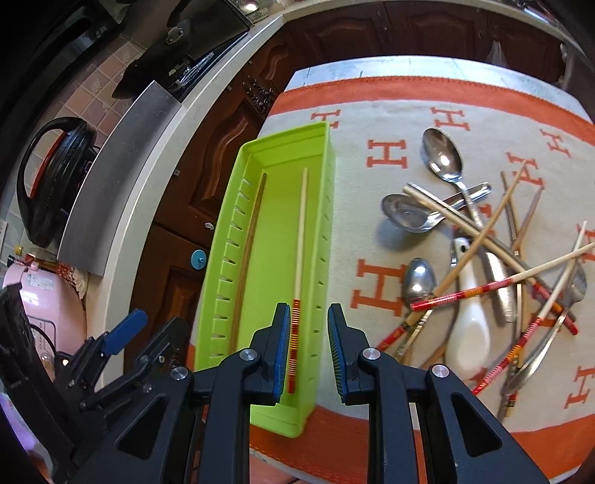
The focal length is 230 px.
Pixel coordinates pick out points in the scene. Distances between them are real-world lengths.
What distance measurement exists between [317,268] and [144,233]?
0.263 meters

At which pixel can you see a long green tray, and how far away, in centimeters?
(223, 261), 23.1 centimeters

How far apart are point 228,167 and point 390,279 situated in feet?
1.325

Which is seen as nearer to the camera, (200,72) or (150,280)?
(150,280)

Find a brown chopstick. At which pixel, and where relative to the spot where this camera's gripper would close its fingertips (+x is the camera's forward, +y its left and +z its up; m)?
[247, 257], offset (0.124, 0.069, 0.035)

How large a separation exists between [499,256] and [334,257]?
15.5 cm

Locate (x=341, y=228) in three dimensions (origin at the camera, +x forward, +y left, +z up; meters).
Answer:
(0.224, -0.033, 0.027)

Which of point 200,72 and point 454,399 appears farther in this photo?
point 200,72

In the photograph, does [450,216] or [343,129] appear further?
[343,129]

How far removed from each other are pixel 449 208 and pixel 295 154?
19.1 centimetres

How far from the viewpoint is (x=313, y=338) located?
0.577ft

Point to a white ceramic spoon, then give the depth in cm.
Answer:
(469, 320), 13.6 cm

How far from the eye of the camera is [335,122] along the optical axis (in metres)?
0.276

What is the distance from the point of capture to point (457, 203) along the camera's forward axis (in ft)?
0.581

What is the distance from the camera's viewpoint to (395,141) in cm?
23.0

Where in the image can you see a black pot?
(52,179)

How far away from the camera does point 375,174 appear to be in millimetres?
227

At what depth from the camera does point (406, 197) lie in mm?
183

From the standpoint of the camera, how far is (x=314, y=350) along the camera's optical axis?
6.96 inches

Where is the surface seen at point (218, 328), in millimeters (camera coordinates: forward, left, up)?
(216, 93, -76)

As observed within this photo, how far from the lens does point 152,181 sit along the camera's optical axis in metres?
0.269
